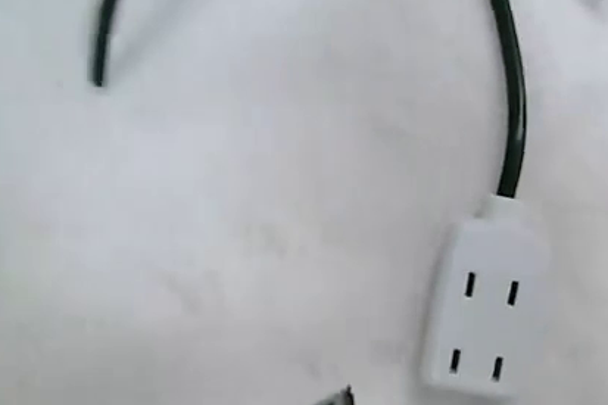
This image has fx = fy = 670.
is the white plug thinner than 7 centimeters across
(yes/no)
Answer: yes
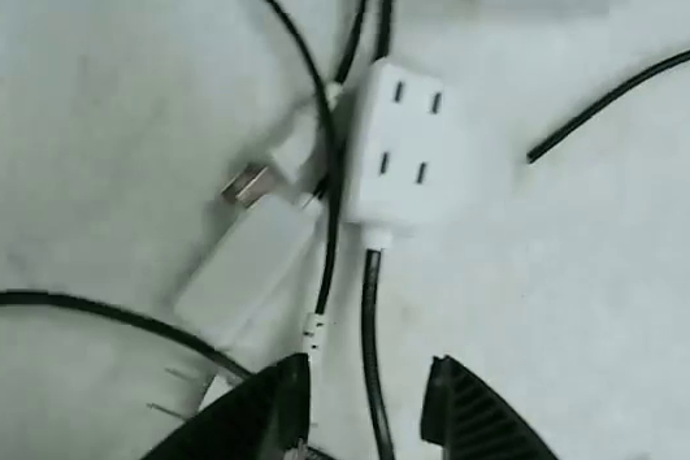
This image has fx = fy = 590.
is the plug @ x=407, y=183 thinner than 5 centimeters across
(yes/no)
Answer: yes
